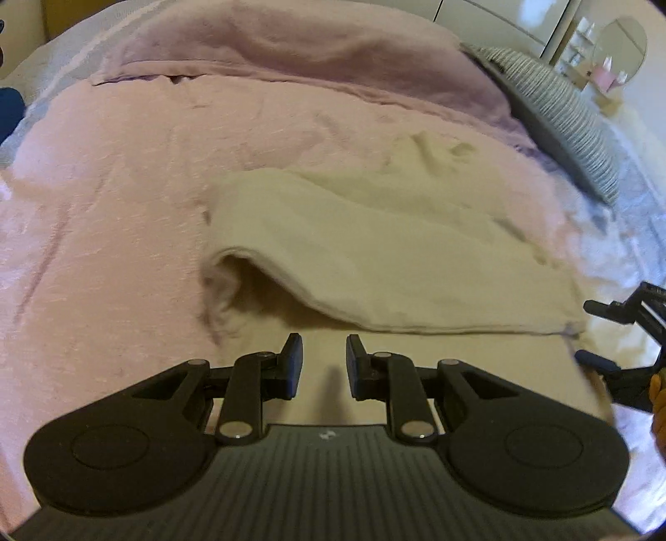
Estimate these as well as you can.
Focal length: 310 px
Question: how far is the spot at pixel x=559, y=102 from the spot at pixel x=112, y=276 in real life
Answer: about 26.9 inches

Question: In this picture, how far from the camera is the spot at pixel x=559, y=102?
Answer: about 15.3 inches

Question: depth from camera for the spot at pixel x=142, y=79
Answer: about 12.8 inches

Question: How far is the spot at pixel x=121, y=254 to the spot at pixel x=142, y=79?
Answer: about 12.3 inches

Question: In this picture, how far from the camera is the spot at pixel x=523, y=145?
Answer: about 17.9 inches

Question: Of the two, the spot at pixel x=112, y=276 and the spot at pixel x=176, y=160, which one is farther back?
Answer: the spot at pixel x=176, y=160

